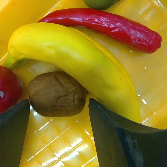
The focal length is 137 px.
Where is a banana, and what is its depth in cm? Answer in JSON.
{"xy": [80, 59], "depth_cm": 10.7}
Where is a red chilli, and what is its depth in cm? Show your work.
Pixel: (108, 24)
Endpoints: (54, 11), (161, 42)
Size in pixels = sqrt((161 - 54)^2 + (42 - 11)^2) = 111 px
True size: about 12.1 cm
Depth = focal length * true size / size in pixels = 137 * 12.1 / 111 = 14.9 cm
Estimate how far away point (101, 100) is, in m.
0.124
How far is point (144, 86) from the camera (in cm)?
17.0
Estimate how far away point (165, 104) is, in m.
0.168
